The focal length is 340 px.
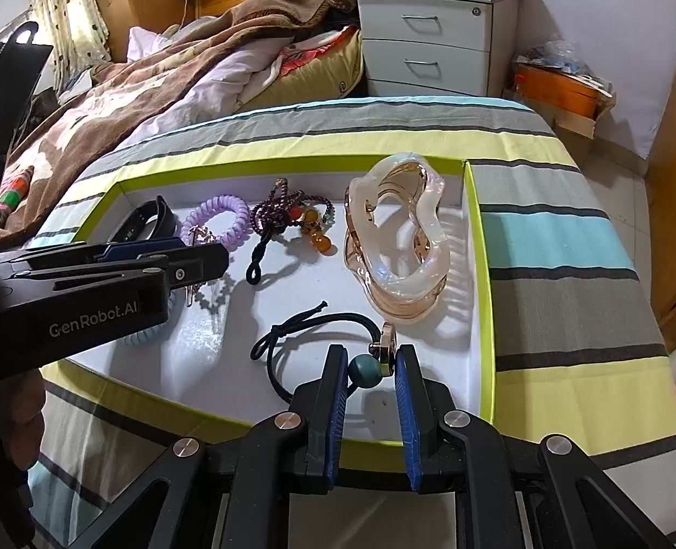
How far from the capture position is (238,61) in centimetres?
65.7

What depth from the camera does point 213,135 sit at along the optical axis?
1.027 ft

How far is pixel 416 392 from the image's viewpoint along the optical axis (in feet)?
0.29

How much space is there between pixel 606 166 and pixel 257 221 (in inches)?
52.18

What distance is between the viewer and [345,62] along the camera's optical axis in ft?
2.76

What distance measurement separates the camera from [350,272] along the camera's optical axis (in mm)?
174

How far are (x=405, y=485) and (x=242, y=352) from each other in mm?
95

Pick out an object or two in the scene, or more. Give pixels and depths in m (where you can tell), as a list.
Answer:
- black hair tie (310, 328)
- striped cloth (549, 233): 0.169 m

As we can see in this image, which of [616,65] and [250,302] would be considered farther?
[616,65]

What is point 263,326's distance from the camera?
16.2 cm

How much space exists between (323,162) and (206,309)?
0.11 metres

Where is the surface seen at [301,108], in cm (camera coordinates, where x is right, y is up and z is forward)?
(-4.0, 16.9, 31.3)

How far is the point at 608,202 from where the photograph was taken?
2.661 ft

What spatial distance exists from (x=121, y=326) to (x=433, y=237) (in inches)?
4.84

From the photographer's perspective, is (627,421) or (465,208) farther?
(465,208)

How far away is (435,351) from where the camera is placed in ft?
0.46

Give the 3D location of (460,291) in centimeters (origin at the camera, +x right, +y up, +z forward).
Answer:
(6.0, -0.8, 15.7)

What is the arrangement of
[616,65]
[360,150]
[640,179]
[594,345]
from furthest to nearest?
[640,179] > [616,65] > [360,150] > [594,345]
